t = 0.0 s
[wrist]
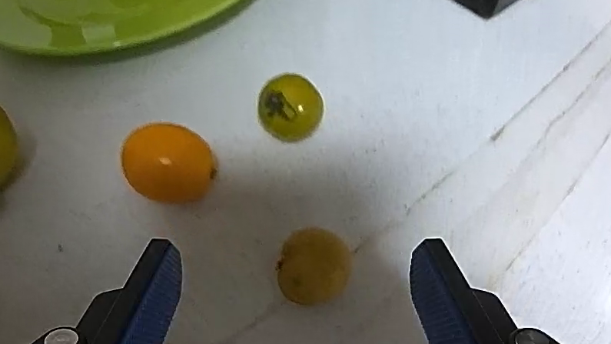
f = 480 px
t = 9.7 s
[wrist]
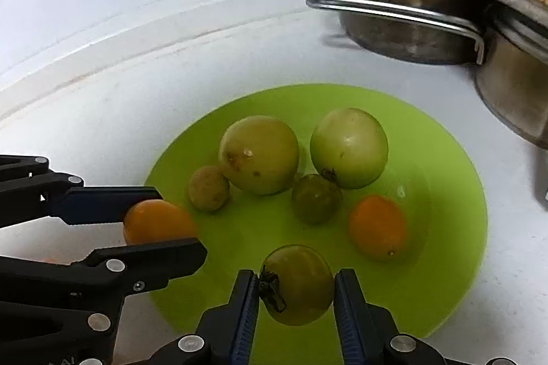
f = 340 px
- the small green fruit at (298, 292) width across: 2.5cm
